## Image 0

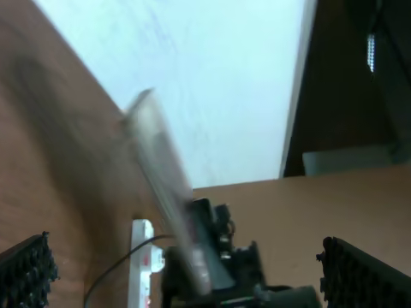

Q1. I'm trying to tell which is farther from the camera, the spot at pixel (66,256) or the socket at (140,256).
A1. Farther: the socket at (140,256)

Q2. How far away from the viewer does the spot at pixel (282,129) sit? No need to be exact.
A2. 688 millimeters.

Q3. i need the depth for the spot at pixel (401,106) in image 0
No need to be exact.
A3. Close to 2666 millimeters.

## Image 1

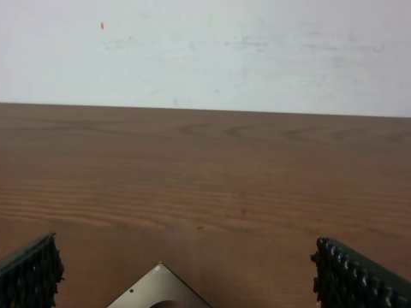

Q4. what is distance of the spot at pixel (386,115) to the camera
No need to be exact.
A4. 632 millimeters from the camera.

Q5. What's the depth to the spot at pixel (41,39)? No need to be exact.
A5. Looks like 549 millimeters.

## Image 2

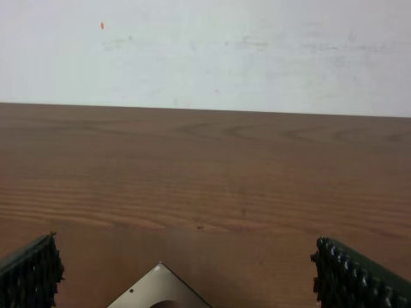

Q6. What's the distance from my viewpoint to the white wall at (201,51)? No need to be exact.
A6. Roughly 561 millimeters.

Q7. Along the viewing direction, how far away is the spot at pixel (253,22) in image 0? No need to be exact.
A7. 409 millimeters from the camera.

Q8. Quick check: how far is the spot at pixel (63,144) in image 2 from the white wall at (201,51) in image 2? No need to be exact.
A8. It comes to 318 millimeters.

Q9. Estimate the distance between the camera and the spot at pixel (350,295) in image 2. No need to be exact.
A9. Roughly 82 millimeters.

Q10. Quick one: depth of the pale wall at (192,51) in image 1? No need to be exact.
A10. It's roughly 561 millimeters from the lens.

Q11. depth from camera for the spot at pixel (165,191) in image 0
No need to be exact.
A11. 215 millimeters.

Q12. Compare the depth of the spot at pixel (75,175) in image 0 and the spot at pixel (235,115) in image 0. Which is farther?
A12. the spot at pixel (235,115) in image 0

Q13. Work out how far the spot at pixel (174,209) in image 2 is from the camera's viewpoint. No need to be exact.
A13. It's roughly 348 millimeters from the lens.

